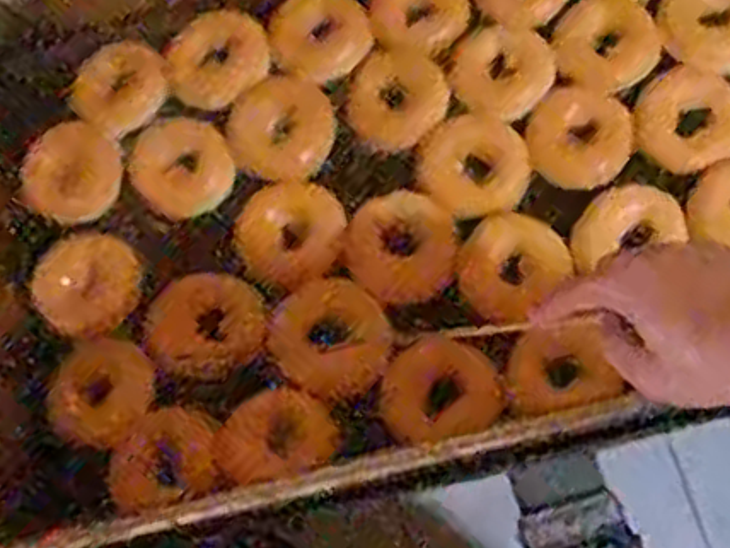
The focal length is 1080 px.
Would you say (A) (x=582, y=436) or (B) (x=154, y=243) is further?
(B) (x=154, y=243)

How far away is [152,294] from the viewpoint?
90.9 cm

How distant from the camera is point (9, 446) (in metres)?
0.825

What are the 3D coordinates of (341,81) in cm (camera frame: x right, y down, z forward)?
(-2.1, -17.3, 96.4)

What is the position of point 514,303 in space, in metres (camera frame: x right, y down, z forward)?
(0.121, 0.023, 0.873)

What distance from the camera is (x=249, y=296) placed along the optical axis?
0.914 m

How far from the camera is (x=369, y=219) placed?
3.011 feet

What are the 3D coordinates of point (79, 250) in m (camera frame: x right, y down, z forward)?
(-0.239, -0.020, 0.910)

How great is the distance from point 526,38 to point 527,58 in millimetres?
20

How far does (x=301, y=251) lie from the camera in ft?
3.023

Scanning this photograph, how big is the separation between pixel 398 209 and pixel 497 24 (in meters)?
0.191

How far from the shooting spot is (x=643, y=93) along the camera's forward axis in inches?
35.31

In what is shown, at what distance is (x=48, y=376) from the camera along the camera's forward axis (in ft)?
2.822

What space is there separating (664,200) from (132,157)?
45.6cm

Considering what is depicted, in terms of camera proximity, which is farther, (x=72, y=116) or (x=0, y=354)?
(x=72, y=116)

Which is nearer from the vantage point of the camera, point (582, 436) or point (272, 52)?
point (582, 436)

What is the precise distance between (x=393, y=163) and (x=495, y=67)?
12.6 centimetres

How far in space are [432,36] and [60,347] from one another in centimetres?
41.5

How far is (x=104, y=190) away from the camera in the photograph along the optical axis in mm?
933

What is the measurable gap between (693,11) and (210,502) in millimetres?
562

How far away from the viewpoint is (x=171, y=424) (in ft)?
2.831
